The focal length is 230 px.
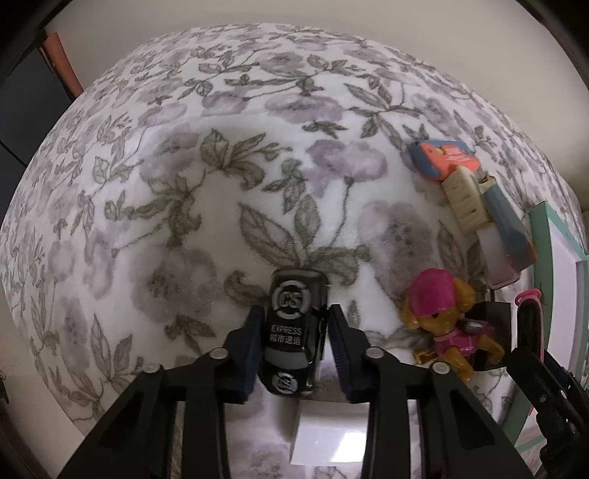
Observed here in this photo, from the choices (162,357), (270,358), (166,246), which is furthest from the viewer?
(166,246)

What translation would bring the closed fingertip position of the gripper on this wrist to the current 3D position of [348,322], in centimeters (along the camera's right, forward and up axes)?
(3.5, 0.4, -0.9)

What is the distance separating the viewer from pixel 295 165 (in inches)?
6.45

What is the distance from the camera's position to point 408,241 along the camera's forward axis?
0.490ft

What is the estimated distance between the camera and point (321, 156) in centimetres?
16.7

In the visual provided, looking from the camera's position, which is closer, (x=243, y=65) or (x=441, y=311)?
(x=441, y=311)

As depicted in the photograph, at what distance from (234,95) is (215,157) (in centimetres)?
9.1

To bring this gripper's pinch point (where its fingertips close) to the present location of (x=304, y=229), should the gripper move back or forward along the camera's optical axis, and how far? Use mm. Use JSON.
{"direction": "forward", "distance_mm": 20}

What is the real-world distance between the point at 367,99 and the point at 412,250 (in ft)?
0.56

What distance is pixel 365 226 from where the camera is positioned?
5.96 inches

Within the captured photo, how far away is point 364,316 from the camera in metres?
0.14

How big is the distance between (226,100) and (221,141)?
0.218ft

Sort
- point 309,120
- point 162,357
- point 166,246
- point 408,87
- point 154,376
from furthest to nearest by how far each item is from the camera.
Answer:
point 408,87 > point 309,120 > point 166,246 > point 162,357 > point 154,376

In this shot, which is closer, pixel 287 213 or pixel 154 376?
pixel 154 376

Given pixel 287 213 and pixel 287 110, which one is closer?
pixel 287 213

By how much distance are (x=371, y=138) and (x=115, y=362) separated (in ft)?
0.93

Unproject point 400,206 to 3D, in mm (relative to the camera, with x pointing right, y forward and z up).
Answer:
(82, 157, 35)

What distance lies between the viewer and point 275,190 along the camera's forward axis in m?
0.16

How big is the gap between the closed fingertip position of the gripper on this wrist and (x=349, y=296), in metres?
0.04

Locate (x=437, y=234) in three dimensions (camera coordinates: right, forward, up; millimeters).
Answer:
(113, 152, 15)

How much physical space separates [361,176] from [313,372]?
0.460ft

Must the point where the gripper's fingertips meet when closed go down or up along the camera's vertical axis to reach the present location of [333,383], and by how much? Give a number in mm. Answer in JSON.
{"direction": "down", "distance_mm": 46}

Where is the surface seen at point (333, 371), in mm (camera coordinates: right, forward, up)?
(25, 125, -73)

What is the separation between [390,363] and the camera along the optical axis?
7.0 centimetres

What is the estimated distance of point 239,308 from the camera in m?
0.14

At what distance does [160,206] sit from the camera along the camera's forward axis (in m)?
0.15

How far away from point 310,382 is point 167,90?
341 millimetres
